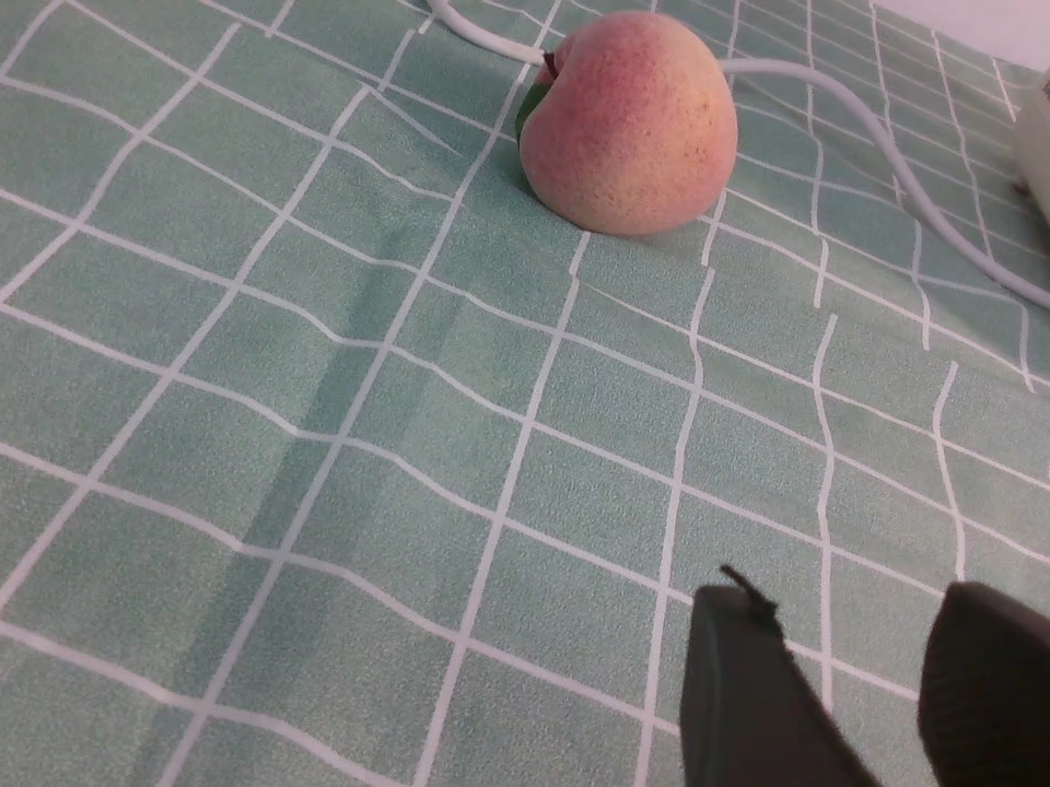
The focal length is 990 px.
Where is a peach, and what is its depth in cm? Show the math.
Pixel: (626, 134)
Opposite edges: (518, 123), (736, 123)
Size in pixels = 736 - 518 = 218 px
Actual size: about 7.4 cm
Distance = focal length * actual size / size in pixels = 990 * 7.4 / 218 = 33.6 cm
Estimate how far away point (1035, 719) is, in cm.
9.7
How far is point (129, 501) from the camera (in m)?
0.215
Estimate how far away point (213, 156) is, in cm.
30.6
